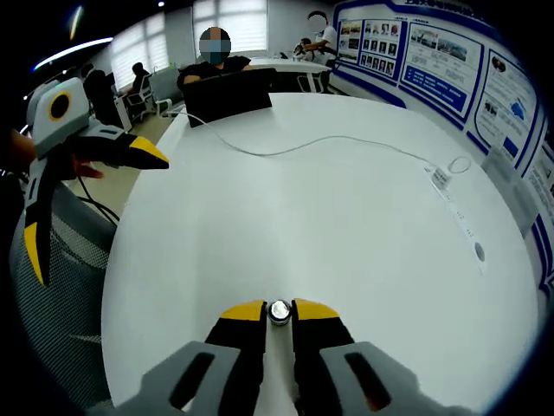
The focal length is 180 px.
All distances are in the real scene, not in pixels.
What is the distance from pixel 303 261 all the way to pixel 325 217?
6.4 cm

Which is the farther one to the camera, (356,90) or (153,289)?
(356,90)

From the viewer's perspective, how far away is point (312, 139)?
32.9 centimetres

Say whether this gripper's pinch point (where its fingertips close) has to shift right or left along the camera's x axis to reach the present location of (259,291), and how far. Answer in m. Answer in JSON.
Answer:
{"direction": "left", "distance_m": 0.023}

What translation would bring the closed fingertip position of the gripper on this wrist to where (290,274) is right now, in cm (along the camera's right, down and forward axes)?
(0.6, -0.4, 4.6)

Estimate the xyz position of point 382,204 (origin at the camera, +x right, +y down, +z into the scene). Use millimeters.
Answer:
(144, -14, 229)

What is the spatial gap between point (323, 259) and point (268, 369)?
0.399ft

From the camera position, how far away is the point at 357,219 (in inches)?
8.36

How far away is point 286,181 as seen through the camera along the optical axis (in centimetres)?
25.1

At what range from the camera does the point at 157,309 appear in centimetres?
13.7

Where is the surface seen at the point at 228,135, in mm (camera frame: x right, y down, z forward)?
(-106, -161, 339)

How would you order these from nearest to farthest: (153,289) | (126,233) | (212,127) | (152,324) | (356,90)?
1. (152,324)
2. (153,289)
3. (126,233)
4. (212,127)
5. (356,90)

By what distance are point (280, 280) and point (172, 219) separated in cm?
15.5

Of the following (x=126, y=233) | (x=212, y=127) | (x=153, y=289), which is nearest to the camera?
(x=153, y=289)

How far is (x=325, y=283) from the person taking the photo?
0.17 m

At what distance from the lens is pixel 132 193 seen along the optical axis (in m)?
0.24

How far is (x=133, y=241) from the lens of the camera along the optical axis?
184 millimetres

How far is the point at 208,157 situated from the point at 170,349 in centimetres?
28.9

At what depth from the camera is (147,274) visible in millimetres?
160

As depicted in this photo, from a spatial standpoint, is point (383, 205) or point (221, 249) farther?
point (383, 205)

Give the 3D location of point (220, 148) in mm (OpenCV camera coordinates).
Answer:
(-109, -121, 306)

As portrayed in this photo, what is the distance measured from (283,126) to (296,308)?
1.171 ft

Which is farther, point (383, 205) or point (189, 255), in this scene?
point (383, 205)

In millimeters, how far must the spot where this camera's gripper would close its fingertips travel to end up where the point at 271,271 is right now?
49

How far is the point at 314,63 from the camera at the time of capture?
5.492ft

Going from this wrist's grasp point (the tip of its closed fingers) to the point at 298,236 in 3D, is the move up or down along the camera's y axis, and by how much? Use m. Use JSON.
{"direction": "up", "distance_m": 0.038}

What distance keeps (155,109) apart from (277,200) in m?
4.40
